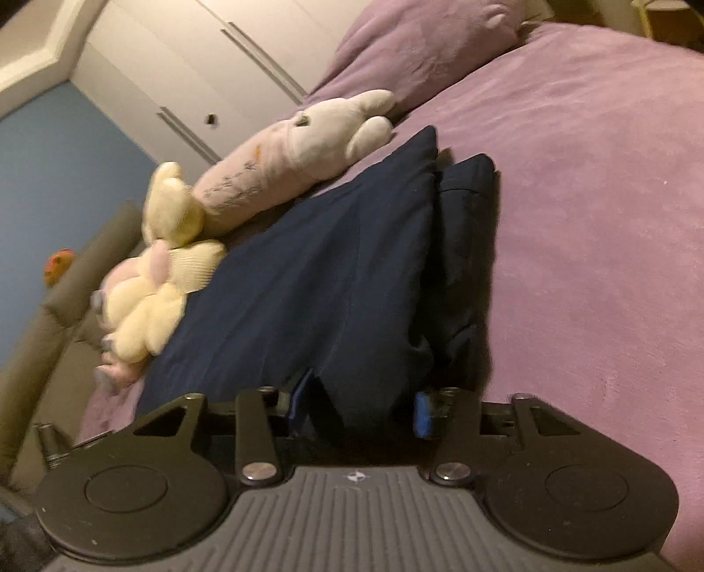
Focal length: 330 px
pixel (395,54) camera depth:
19 inches
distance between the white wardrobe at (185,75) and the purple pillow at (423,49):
77 inches
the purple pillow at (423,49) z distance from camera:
18 inches
